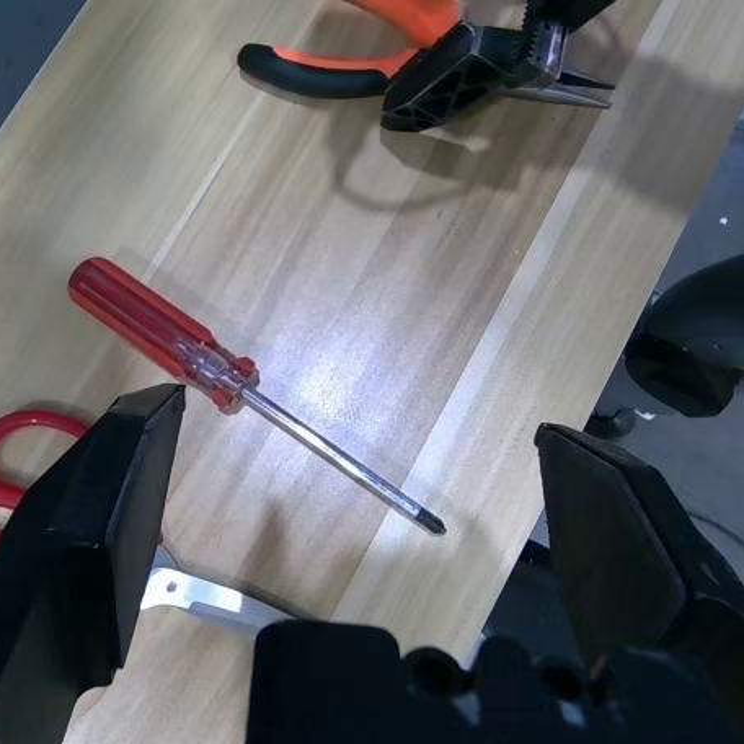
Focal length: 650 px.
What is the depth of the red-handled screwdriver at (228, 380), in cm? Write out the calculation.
Real span ≈ 18.7 cm
Edges: (74, 269), (442, 534)
Span in the image = √((442 − 74)² + (534 − 269)²) = 453 px
Distance from the camera = focal length × real span ÷ span in the image = 650 × 18.7 ÷ 453 = 26.8 cm
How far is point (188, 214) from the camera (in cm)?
29.1
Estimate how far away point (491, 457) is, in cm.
25.1
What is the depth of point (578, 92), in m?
0.262
